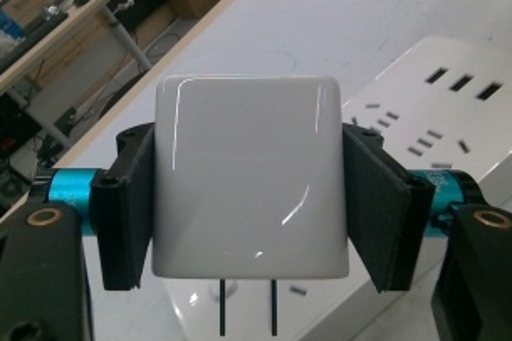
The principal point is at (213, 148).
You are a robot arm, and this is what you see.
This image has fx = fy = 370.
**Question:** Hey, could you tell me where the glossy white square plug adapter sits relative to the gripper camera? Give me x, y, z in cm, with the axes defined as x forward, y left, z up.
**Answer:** [7.7, -0.8, -1.5]

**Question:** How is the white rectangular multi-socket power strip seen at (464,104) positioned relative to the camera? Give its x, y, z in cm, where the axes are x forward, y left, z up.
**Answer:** [17.5, -12.1, 2.1]

